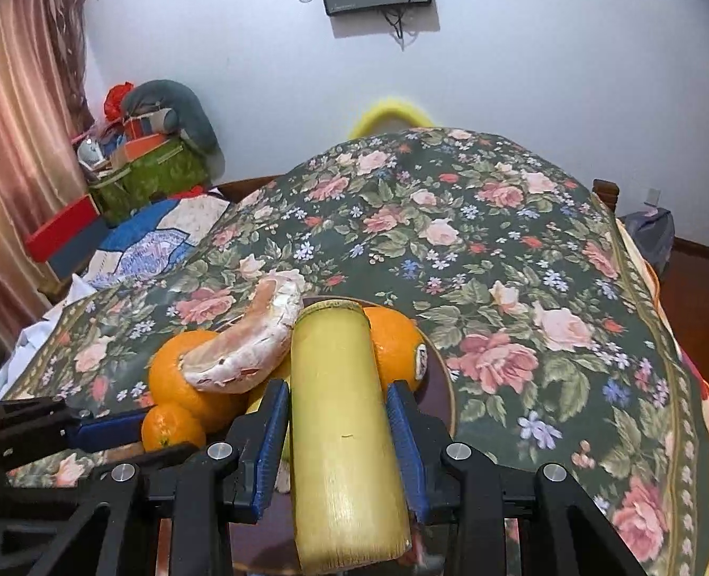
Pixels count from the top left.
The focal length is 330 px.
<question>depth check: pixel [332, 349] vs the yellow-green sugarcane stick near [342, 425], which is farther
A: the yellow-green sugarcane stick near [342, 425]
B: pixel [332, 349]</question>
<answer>B: pixel [332, 349]</answer>
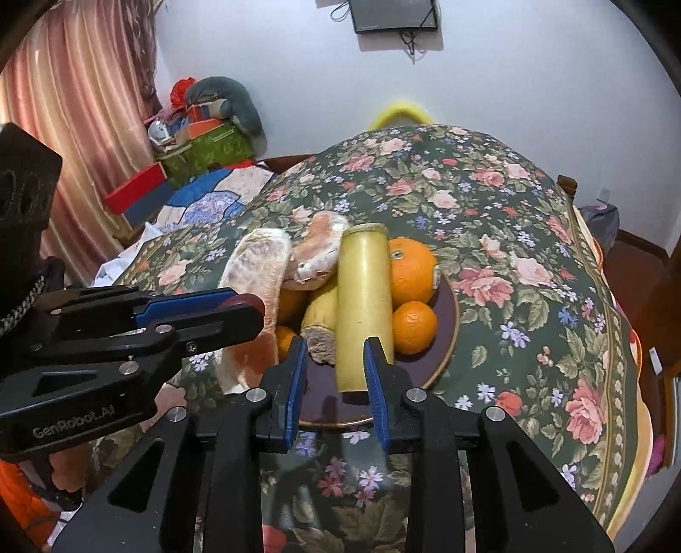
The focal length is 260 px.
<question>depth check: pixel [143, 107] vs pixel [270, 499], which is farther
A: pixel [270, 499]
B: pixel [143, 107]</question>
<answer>B: pixel [143, 107]</answer>
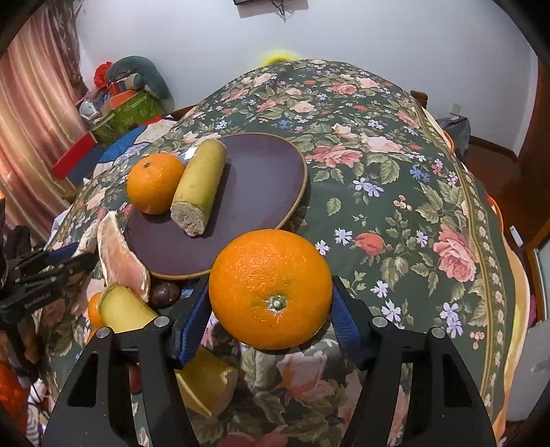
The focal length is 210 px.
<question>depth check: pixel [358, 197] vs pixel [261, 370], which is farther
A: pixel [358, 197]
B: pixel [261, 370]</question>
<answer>A: pixel [358, 197]</answer>
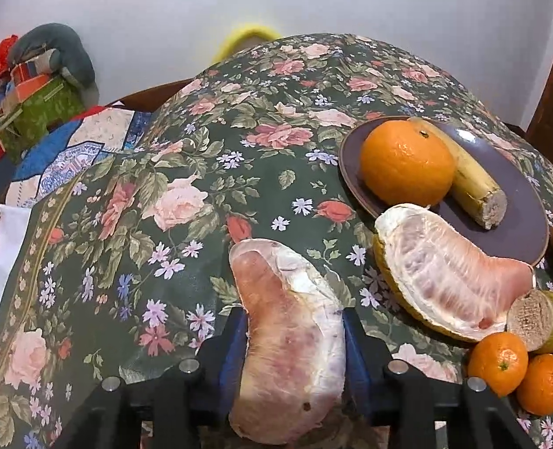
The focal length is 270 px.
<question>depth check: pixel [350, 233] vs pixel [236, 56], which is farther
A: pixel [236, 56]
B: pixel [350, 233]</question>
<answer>A: pixel [236, 56]</answer>
